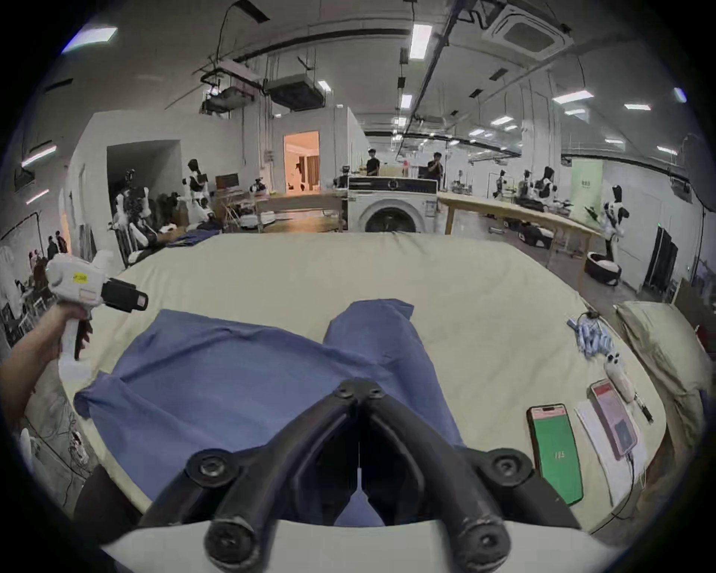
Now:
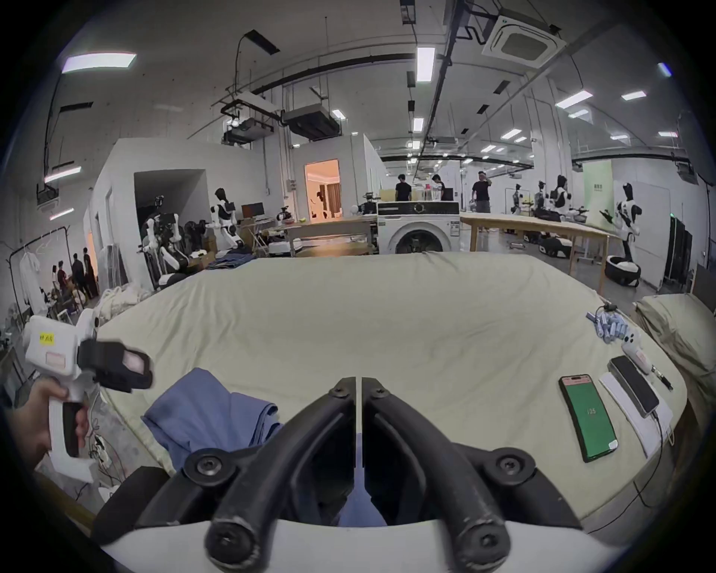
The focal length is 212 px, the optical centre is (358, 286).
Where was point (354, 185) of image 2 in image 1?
[334, 159]
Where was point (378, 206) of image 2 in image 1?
[350, 180]
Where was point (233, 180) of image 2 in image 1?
[208, 151]
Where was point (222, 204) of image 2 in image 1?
[194, 175]
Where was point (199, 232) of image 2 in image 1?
[171, 205]
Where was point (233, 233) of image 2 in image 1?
[204, 205]
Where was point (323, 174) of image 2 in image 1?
[303, 145]
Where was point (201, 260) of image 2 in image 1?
[170, 235]
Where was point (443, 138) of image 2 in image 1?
[431, 117]
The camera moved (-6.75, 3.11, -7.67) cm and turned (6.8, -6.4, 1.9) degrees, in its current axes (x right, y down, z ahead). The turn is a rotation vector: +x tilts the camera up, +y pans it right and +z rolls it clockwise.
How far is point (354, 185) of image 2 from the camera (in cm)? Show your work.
Same point in image 1: (334, 159)
Lens distortion: too large to triangulate
Depth ≈ 589.4 cm
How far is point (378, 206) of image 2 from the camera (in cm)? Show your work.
Same point in image 1: (350, 180)
Lens distortion: too large to triangulate
Depth ≈ 139.8 cm
